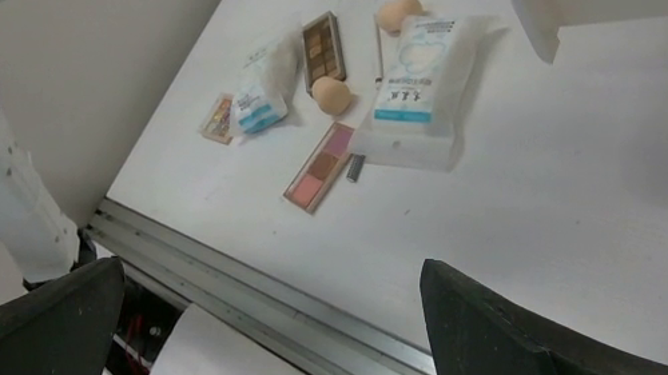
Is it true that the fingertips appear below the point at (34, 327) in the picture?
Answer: No.
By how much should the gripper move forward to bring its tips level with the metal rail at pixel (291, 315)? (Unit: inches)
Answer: The metal rail at pixel (291, 315): 6.9 inches.
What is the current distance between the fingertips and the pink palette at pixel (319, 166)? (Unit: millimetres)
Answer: The pink palette at pixel (319, 166) is 444 millimetres away.
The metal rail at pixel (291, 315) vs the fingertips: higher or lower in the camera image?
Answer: In the camera image, the metal rail at pixel (291, 315) appears lower than the fingertips.
